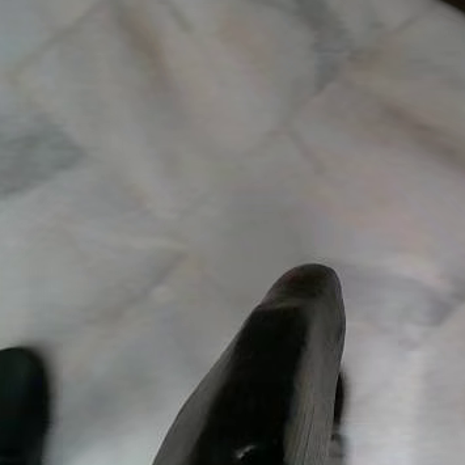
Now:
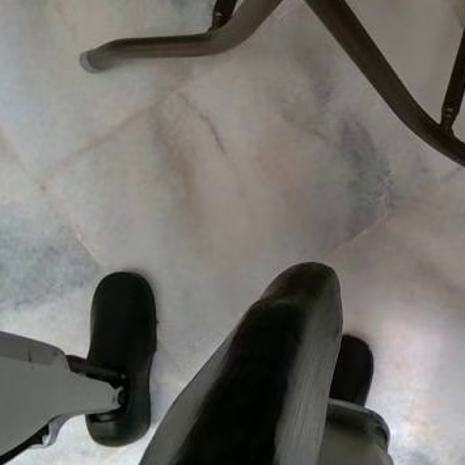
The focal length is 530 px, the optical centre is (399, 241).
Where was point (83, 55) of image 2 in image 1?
out of view
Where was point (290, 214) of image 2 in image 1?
[258, 78]
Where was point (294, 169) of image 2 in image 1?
[256, 38]
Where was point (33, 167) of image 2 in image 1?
[1, 64]
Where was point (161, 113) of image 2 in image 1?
[122, 1]
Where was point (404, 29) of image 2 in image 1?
out of view
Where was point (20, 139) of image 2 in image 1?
out of view
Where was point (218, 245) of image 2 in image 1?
[194, 115]
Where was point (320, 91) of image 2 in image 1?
out of view
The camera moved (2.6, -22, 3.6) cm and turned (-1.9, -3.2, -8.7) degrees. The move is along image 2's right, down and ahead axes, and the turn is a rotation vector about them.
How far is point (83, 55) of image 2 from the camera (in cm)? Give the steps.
In image 1: out of view, so can't triangulate
Depth by eye ≈ 63.9 cm
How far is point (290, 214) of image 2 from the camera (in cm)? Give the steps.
In image 1: (258, 78)
Lens distortion: small
Corrected for the turn = (258, 78) rotated by (1.9, 3.2, 8.7) degrees = (315, 43)
Parallax in y = 43 - 214 = -171 px
Pixels from centre = 43 - 241 = -198 px
Depth = (focal length × move down - pixels from centre × move ahead) / parallax = (530 × (-22) - (-198) × 3.6) / (-171) = (-11660 - (-712.8)) / (-171) = -10947.2 / (-171) = 64.0 cm
